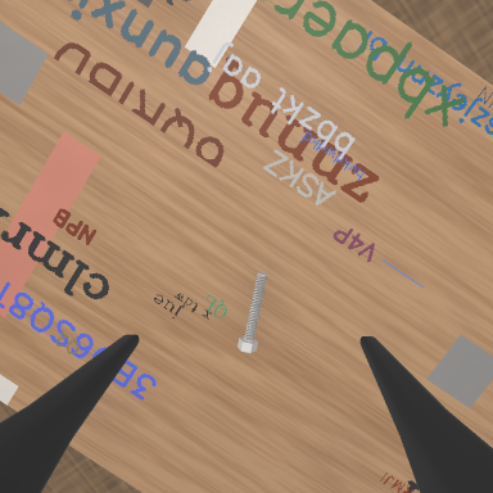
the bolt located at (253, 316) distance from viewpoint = 197 mm.
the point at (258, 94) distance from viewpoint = 190 mm.
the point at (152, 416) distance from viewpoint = 211 mm.
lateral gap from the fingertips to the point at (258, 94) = Right by 3 mm.
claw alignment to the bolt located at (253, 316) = Right by 0 mm; up by 3 mm.
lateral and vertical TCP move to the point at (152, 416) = Left by 50 mm; down by 51 mm.
